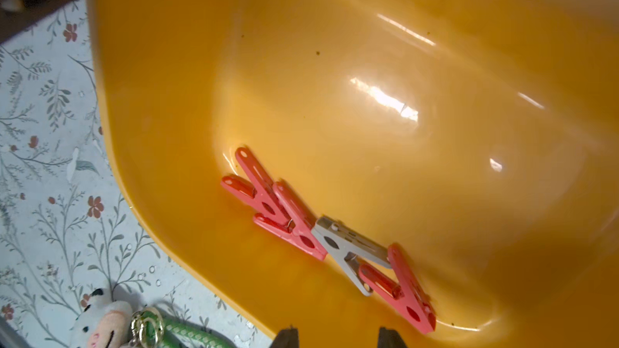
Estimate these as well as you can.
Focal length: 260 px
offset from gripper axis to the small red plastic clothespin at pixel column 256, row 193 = Left 6 cm, up 1 cm
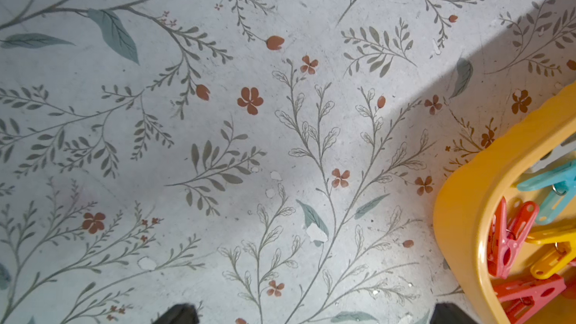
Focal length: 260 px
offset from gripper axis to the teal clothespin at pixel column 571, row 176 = Right 17 cm, up 0 cm
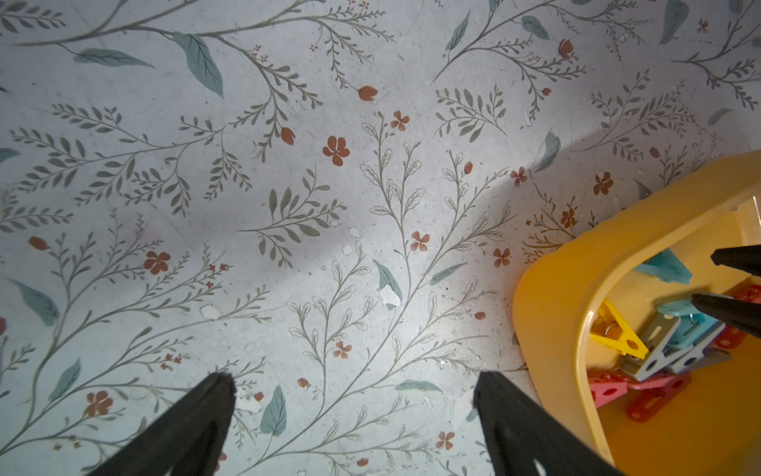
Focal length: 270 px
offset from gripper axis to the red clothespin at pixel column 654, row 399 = Right 21 cm, down 10 cm
